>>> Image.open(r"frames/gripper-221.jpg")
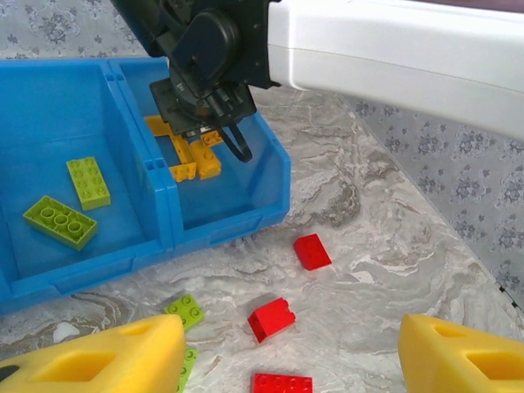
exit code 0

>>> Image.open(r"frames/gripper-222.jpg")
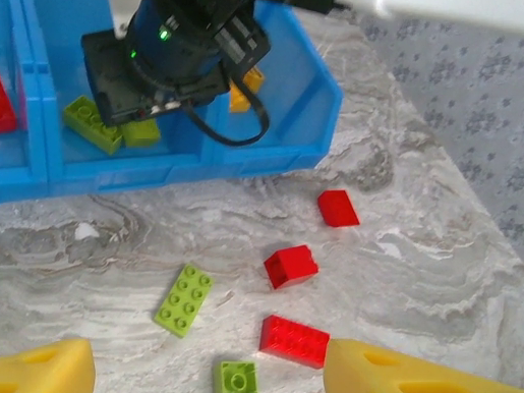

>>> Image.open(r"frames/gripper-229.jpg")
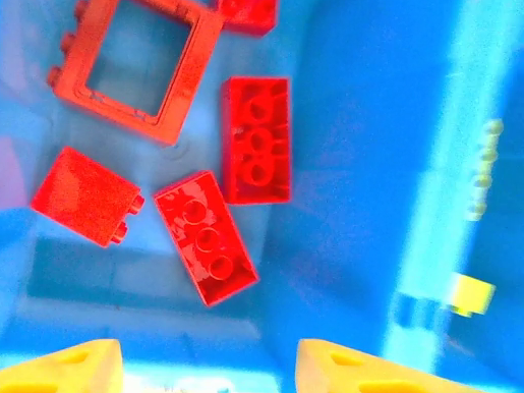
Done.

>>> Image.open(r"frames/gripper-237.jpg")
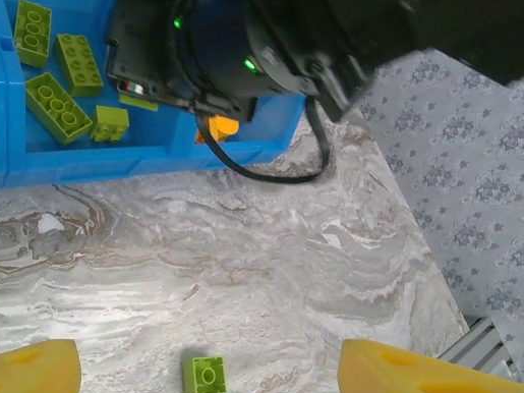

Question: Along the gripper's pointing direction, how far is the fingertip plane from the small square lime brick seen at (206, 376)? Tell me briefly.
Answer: Roughly 187 mm.

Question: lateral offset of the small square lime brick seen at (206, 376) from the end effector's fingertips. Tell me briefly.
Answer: 1 mm to the left or so.

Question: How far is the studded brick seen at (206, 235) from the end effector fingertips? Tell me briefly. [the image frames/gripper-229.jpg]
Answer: Looks like 115 mm.

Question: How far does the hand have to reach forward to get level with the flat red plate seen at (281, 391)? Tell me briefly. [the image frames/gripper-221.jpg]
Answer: Something like 164 mm.

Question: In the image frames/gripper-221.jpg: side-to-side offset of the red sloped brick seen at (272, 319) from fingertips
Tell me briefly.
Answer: 20 mm to the left, roughly.

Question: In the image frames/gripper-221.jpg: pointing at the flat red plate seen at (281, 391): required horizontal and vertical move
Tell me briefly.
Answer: 9 mm to the left and 251 mm down.

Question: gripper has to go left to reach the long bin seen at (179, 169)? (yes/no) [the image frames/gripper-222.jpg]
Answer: Yes.

